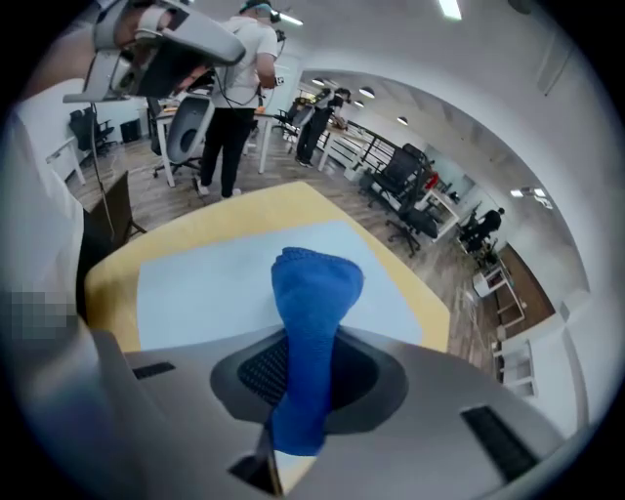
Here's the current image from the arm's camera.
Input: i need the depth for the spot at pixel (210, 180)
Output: Looks like 1.29 metres.
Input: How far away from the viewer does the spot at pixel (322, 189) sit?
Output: Estimated at 2.11 metres.
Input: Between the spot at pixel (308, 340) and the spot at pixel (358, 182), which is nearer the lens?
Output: I'd say the spot at pixel (308, 340).
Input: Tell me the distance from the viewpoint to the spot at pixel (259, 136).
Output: That's 2.91 metres.
